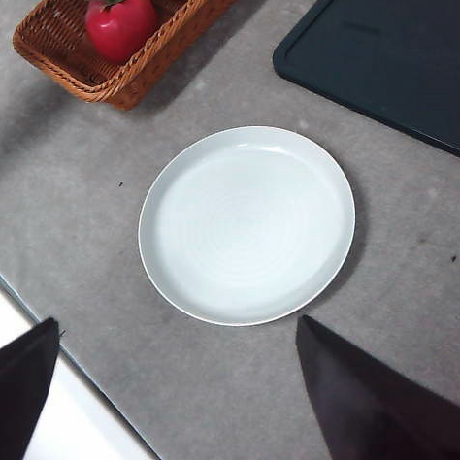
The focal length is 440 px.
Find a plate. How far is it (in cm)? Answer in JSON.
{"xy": [247, 224], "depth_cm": 38.2}
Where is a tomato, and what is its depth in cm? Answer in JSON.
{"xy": [119, 23], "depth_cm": 44.8}
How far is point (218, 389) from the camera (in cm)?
34.0
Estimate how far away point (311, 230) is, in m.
0.361
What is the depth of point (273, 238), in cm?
37.0
